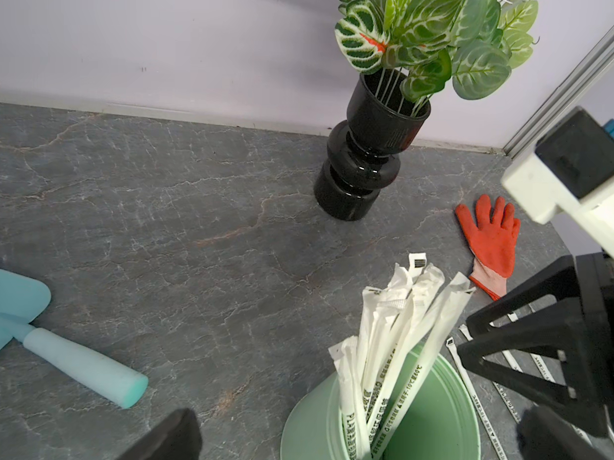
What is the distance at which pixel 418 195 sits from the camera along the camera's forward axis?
0.573m

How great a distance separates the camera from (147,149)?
1.521ft

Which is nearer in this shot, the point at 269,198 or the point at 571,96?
the point at 269,198

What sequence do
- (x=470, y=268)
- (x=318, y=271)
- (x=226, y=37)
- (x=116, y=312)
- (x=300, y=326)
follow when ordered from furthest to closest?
(x=470, y=268) > (x=226, y=37) > (x=318, y=271) > (x=300, y=326) > (x=116, y=312)

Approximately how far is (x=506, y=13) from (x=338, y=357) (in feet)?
1.211

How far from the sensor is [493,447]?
1.191 ft

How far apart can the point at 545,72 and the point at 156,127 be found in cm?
71.2

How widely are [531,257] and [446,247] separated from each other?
19.8 centimetres

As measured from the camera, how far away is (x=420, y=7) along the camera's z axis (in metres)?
0.265

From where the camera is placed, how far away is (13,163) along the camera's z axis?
1.330 ft

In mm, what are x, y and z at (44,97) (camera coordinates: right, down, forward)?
(-325, -156, 475)

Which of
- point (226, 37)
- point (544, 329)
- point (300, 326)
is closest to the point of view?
point (544, 329)

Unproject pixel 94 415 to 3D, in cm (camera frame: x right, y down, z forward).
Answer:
(-17.3, 14.5, 30.0)

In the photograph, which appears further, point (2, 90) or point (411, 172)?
point (411, 172)

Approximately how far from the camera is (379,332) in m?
0.194

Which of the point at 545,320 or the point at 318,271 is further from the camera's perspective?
the point at 318,271

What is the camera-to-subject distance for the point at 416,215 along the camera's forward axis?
21.43 inches

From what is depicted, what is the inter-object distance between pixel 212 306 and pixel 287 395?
119 mm

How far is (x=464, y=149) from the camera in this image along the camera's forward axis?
70.6cm

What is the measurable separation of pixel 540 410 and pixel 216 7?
495 millimetres

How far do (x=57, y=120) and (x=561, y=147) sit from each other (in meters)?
0.521

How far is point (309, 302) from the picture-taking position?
1.331 feet

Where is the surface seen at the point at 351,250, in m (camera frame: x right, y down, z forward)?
(0.065, 0.027, 0.467)
